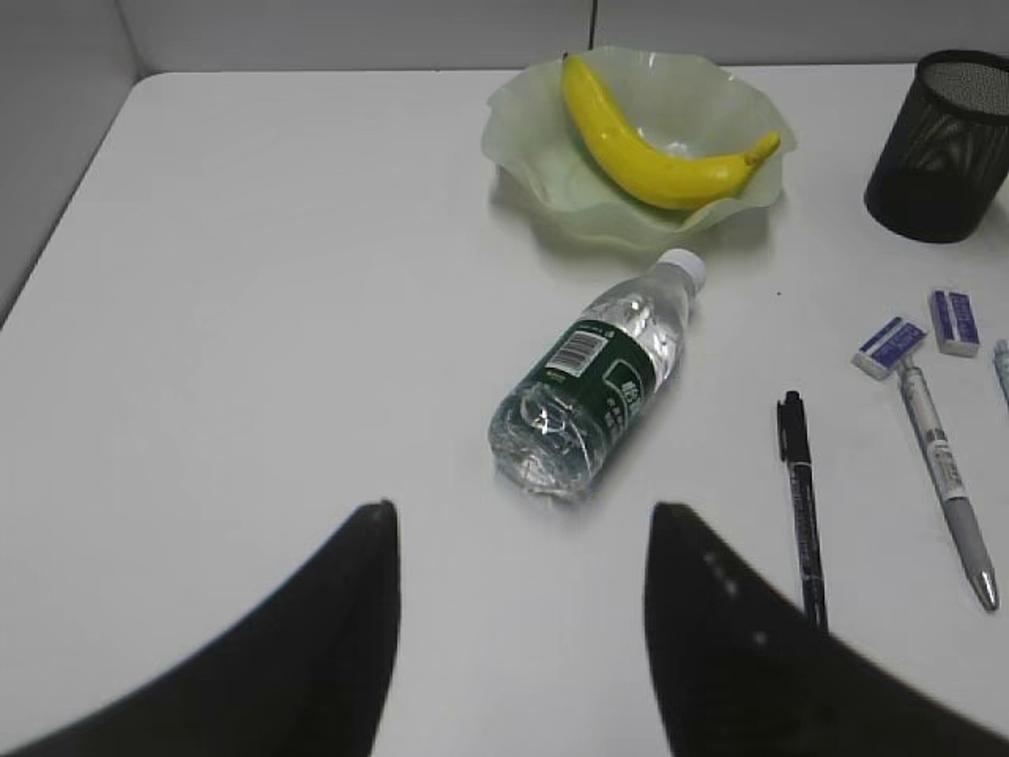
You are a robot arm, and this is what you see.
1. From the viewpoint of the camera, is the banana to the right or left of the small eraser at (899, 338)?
left
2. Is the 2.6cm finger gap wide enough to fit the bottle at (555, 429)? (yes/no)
no
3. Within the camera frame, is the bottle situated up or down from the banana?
down
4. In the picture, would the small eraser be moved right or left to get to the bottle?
left
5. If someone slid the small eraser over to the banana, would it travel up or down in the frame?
up
